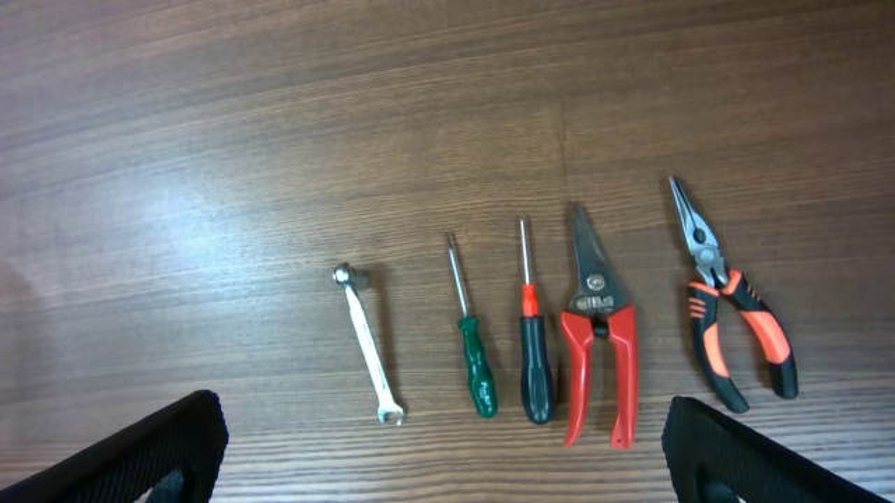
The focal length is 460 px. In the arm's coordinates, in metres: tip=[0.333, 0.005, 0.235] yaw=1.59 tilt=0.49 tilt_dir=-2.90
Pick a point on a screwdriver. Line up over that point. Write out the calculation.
Screwdriver: pixel (483, 390)
Spot straight below the gripper: (484, 313)
Error right in the picture ≈ 0.000 m
Error up in the picture ≈ -0.052 m
Picture right, in the arm's axes = (cos(yaw), sin(yaw)) = (cos(1.59), sin(1.59)) = (-0.019, 1.000)
Picture up, in the arm's axes = (-sin(yaw), cos(yaw)) = (-1.000, -0.019)
Move = error right · picture right + error up · picture up = 0.000 · (-0.019, 1.000) + (-0.052) · (-1.000, -0.019) = (0.052, 0.001) m
Goal = tip + move = (0.333, 0.005) + (0.052, 0.001) = (0.385, 0.006) m
Length of the move = √(0.052² + 0.001²) = 0.052 m
Lined up already (within 0.02 m)? 0.052 ≥ 0.02, so no
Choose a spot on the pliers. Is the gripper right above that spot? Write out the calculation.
Pliers: pixel (597, 315)
Spot straight below the gripper: (484, 313)
Error right in the picture ≈ 0.080 m
Error up in the picture ≈ 0.001 m
Picture right, in the arm's axes = (cos(yaw), sin(yaw)) = (cos(1.59), sin(1.59)) = (-0.019, 1.000)
Picture up, in the arm's axes = (-sin(yaw), cos(yaw)) = (-1.000, -0.019)
Move = error right · picture right + error up · picture up = 0.080 · (-0.019, 1.000) + 0.001 · (-1.000, -0.019) = (-0.003, 0.080) m
Goal = tip + move = (0.333, 0.005) + (-0.003, 0.080) = (0.330, 0.085) m
Length of the move = √((-0.003)² + 0.080²) = 0.080 m
Lined up (within 0.02 m)? 0.080 ≥ 0.02, so no
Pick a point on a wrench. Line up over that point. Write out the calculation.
Wrench: pixel (350, 278)
Spot straight below the gripper: (484, 313)
Error right in the picture ≈ -0.096 m
Error up in the picture ≈ 0.027 m
Picture right, in the arm's axes = (cos(yaw), sin(yaw)) = (cos(1.59), sin(1.59)) = (-0.019, 1.000)
Picture up, in the arm's axes = (-sin(yaw), cos(yaw)) = (-1.000, -0.019)
Move = error right · picture right + error up · picture up = -0.096 · (-0.019, 1.000) + 0.027 · (-1.000, -0.019) = (-0.025, -0.097) m
Goal = tip + move = (0.333, 0.005) + (-0.025, -0.097) = (0.308, -0.092) m
Length of the move = √((-0.025)² + (-0.097)²) = 0.100 m
Lined up already (within 0.02 m)? 0.100 ≥ 0.02, so no
